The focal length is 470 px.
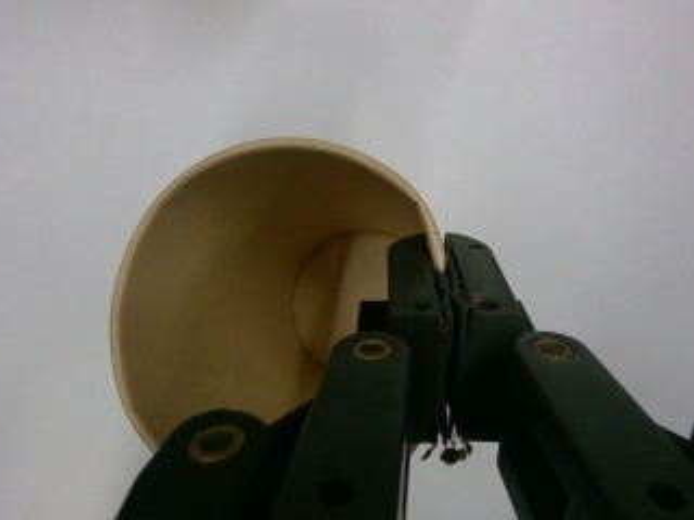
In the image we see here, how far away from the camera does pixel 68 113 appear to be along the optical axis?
27.5 centimetres

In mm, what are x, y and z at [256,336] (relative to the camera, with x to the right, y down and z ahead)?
(-28, 25, 153)

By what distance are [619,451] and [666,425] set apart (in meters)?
0.200

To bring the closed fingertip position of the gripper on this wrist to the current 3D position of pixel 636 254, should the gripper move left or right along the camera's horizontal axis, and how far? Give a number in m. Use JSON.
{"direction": "right", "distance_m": 0.119}

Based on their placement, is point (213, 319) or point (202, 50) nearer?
point (213, 319)

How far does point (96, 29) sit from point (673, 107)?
1.049 feet

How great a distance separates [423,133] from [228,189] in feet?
0.516

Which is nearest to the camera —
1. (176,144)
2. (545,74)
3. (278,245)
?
(278,245)

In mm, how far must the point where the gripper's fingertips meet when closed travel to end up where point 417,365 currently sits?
37

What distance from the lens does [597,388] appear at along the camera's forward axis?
0.193ft

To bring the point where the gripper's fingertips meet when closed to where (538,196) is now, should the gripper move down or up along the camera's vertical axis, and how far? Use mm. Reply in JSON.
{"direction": "up", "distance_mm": 38}

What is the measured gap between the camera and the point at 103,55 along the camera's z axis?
279 millimetres

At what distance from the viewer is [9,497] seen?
0.242 meters

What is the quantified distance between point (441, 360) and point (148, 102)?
0.250m

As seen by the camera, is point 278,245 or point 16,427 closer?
point 278,245

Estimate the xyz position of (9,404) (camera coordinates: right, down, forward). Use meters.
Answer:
(-0.169, 0.073, 0.251)

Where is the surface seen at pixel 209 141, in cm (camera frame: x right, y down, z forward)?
(-7.3, -6.3, 25.9)

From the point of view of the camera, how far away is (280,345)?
16.7 centimetres

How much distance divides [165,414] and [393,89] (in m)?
0.201

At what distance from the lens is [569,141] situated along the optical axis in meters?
0.228

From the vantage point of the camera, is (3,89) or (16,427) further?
(3,89)

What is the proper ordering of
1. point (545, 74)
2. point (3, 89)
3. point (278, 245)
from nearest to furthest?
point (278, 245) → point (545, 74) → point (3, 89)

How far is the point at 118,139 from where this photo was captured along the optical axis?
26.7cm

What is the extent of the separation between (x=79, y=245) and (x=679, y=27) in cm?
33.6

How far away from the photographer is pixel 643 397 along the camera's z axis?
0.669ft

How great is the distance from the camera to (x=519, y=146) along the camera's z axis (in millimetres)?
231

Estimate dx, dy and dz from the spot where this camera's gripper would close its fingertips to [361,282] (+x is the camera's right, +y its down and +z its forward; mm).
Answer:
(-15, 2, 65)
